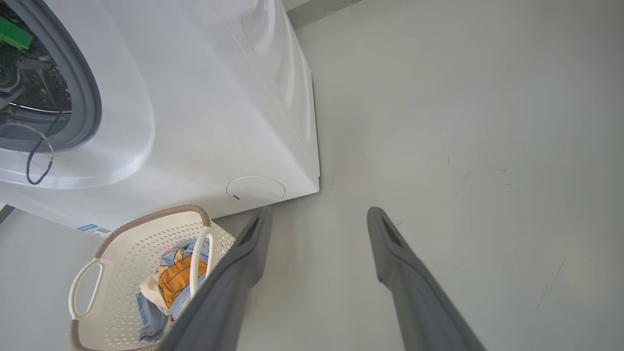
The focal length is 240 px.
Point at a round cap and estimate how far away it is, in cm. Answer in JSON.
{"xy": [255, 189], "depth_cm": 44.7}
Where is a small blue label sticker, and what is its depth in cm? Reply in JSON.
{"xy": [88, 227], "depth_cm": 52.4}
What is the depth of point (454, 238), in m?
0.36
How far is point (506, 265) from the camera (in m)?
0.32
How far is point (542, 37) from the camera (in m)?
0.47
